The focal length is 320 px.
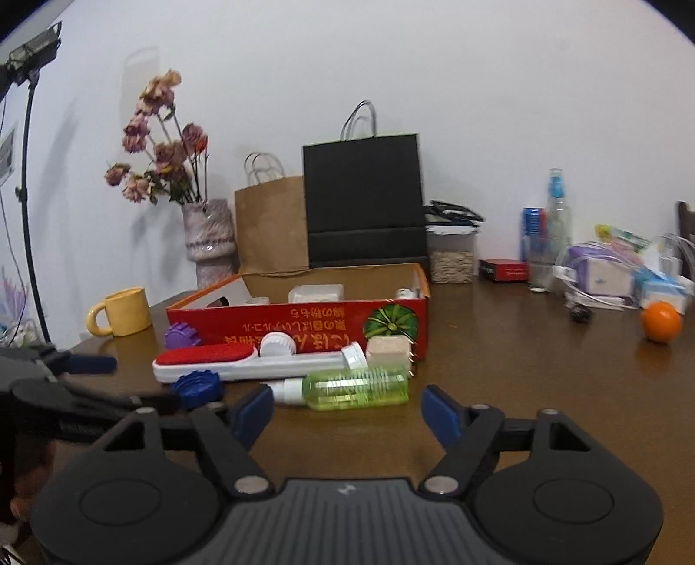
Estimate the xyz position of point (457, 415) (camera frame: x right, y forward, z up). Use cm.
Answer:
(3.6, 10.1, -3.4)

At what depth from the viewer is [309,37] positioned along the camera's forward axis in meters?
0.621

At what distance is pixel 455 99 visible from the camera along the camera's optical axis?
625 mm

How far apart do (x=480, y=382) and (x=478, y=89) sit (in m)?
0.712

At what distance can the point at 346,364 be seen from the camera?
29.8cm

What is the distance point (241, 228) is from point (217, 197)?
138 millimetres

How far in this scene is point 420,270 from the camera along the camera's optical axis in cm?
47.1

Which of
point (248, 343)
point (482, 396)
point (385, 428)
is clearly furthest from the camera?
point (248, 343)

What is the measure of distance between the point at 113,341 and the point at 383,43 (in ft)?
3.007

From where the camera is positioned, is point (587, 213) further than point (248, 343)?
Yes

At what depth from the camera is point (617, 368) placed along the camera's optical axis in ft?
0.867

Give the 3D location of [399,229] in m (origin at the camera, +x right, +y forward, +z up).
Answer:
(0.105, 0.645, 0.173)

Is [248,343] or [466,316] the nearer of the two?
[248,343]

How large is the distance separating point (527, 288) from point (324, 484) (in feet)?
2.155

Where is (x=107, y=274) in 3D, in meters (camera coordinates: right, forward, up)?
(-0.918, 0.970, 0.148)

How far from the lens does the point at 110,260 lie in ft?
3.107

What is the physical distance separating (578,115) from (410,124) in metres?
0.466

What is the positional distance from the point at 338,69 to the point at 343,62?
0.025m

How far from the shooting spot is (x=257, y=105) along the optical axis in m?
0.707

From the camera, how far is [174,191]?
2.277 ft

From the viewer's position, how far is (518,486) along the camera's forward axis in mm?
51

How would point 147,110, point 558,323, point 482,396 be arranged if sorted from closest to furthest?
point 482,396, point 558,323, point 147,110

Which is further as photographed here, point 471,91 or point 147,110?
point 471,91
